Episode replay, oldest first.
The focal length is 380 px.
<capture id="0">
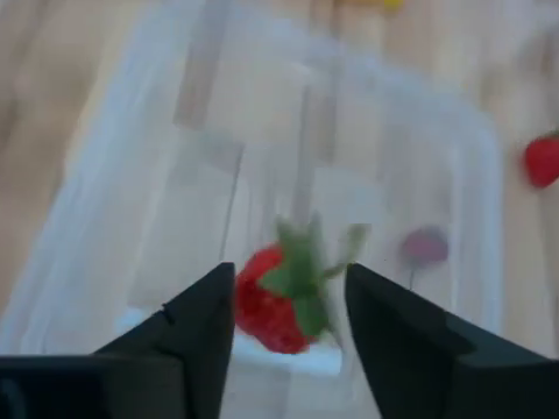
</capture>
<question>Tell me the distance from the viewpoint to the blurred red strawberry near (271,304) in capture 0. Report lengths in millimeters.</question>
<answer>103mm</answer>
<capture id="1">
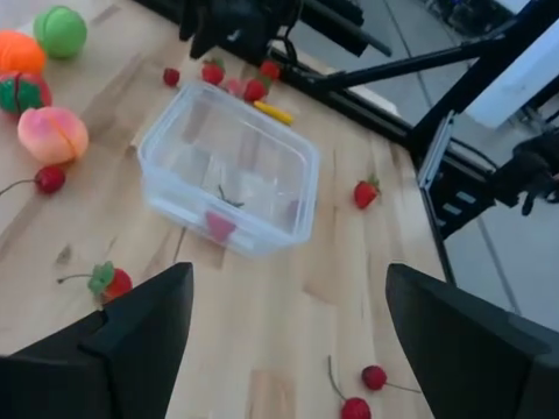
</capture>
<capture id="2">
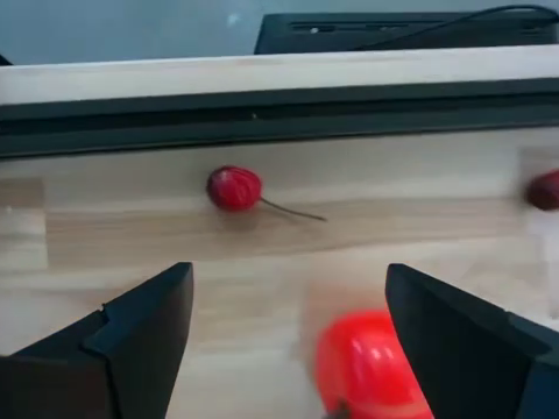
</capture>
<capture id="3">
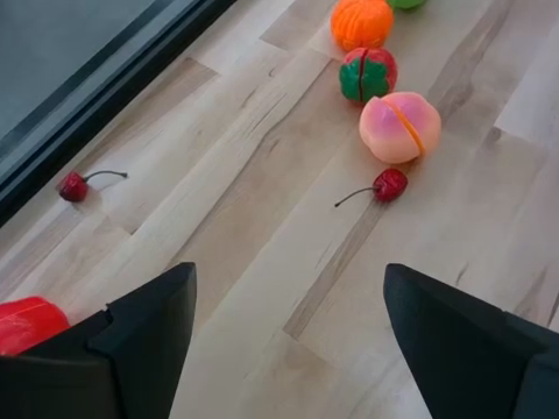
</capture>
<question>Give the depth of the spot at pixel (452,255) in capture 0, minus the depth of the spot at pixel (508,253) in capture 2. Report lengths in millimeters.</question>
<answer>50mm</answer>
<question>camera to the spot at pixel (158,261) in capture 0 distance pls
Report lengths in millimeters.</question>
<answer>181mm</answer>
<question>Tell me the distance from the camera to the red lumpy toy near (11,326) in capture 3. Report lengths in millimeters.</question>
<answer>214mm</answer>
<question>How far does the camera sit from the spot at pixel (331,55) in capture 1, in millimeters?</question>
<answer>945mm</answer>
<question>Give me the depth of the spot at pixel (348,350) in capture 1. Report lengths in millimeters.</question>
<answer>375mm</answer>
